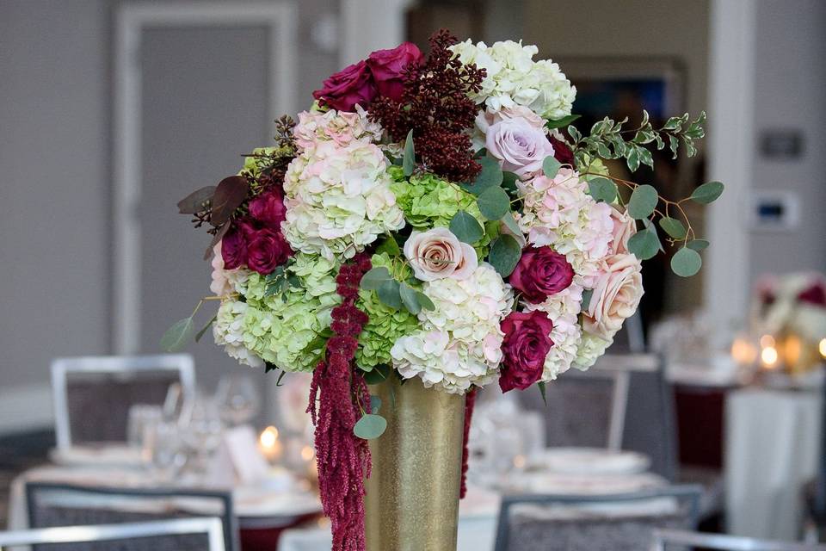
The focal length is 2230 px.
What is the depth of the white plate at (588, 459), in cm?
427.4
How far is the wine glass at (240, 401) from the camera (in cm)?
425.3
